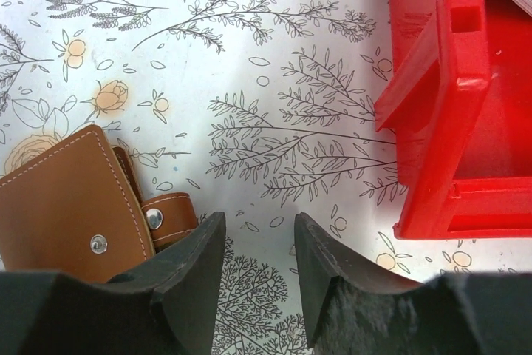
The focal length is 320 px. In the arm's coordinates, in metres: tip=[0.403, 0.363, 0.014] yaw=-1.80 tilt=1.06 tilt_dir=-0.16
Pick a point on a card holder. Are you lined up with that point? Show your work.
Card holder: at (69, 225)
Spot straight below the gripper: (260, 221)
Offset right in the image ≈ -0.087 m
Offset up in the image ≈ -0.003 m
Image right, in the arm's axes = (cos(yaw), sin(yaw)) = (cos(-1.80), sin(-1.80)) = (-0.227, -0.974)
Image up, in the arm's axes = (-sin(yaw), cos(yaw)) = (0.974, -0.227)
Move = offset right × image right + offset up × image up = -0.087 × (-0.227, -0.974) + (-0.003) × (0.974, -0.227) = (0.017, 0.085) m
Target = tip + move = (0.403, 0.363) + (0.017, 0.085) = (0.420, 0.448) m
Length of the move = √(0.017² + 0.085²) = 0.087 m
Lined up (within 0.02 m)? 0.087 ≥ 0.02, so no
